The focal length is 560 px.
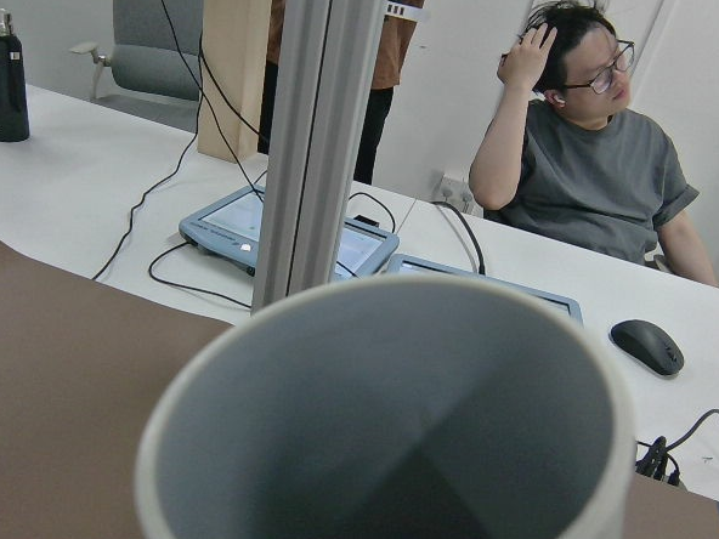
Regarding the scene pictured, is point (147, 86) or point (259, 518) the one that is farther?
point (147, 86)

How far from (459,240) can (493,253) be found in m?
0.066

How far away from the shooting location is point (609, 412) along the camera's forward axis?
91 mm

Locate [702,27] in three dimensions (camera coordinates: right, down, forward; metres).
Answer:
(1.195, -0.845, 1.922)

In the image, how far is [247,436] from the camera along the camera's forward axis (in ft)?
0.389

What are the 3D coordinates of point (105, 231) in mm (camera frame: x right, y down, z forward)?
(-387, -58, 857)

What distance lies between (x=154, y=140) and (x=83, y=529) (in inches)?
38.56

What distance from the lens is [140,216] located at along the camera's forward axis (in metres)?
0.911

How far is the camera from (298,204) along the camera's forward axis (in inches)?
17.11

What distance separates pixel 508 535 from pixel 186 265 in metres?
0.742

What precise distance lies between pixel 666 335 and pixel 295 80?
0.708m

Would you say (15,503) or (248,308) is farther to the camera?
(248,308)

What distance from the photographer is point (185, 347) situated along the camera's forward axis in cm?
51.9

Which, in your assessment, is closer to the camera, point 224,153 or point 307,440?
point 307,440

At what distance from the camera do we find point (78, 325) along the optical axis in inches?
20.42

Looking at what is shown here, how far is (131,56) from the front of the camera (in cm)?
227.2

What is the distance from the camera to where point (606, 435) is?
0.091 m

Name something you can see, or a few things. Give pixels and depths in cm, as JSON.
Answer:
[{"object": "cup", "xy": [400, 432], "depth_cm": 14.3}]
